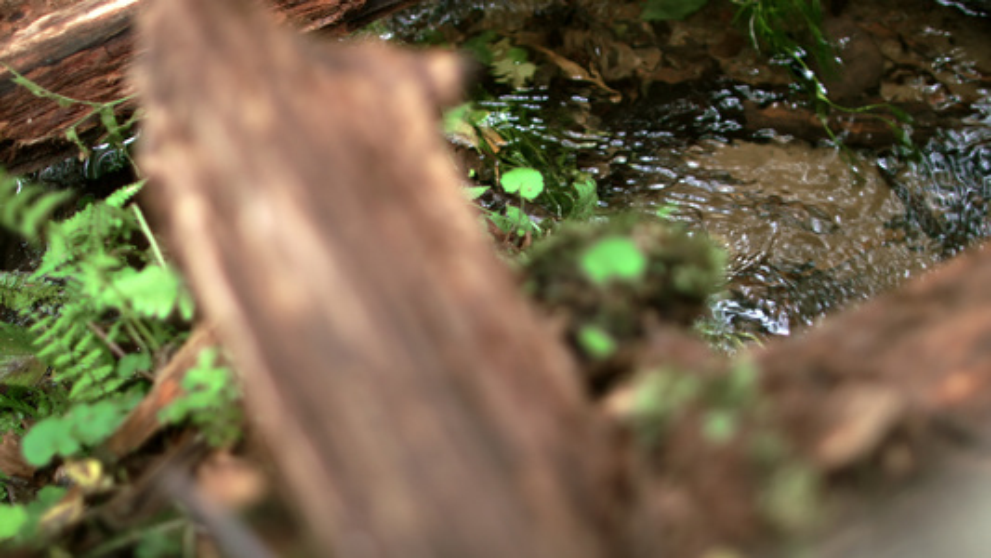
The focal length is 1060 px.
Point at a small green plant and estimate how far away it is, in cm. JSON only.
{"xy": [77, 428], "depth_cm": 60.8}
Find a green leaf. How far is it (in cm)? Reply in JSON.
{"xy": [614, 261], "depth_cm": 49.3}
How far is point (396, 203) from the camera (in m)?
0.453
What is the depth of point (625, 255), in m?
0.495
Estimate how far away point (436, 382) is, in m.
0.439
